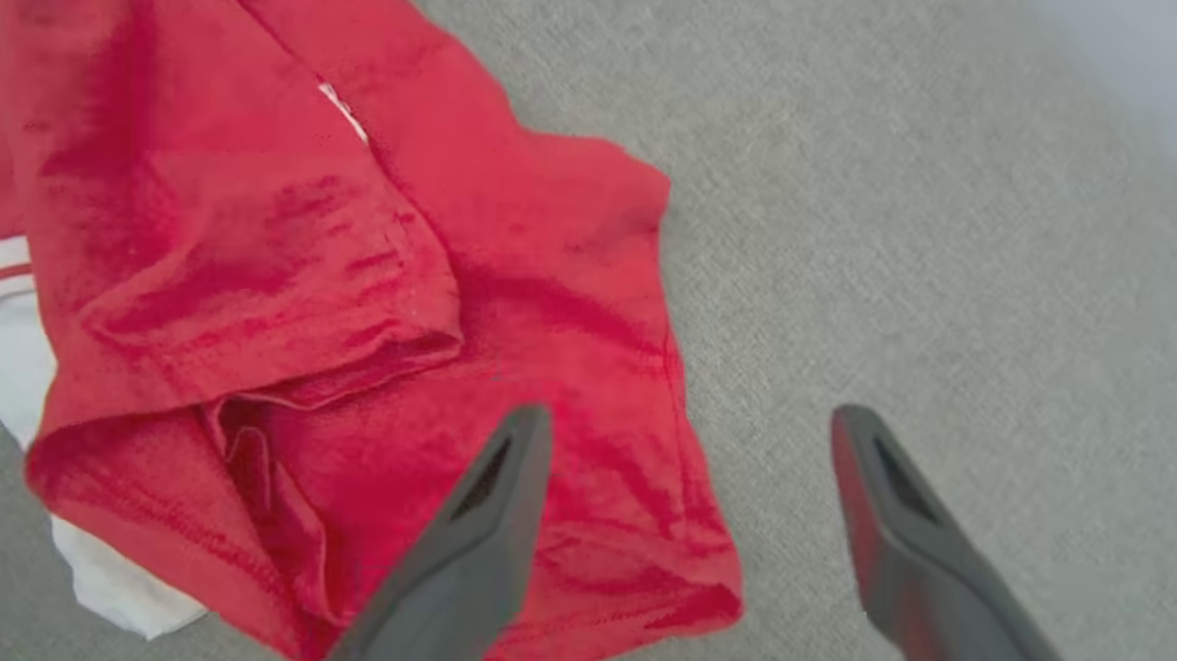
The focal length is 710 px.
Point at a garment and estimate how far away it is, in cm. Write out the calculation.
Position in the image: (306, 277)
Endpoints: (36, 302), (656, 234)
Apparent size = √((656 - 36)² + (302 - 234)²) = 624 px
Physical size ≈ 18.3 cm
Depth = focal length × physical size / apparent size = 710 × 18.3 / 624 = 20.8 cm
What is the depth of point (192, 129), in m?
0.210
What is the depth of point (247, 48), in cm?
21.3
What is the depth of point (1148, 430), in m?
0.314
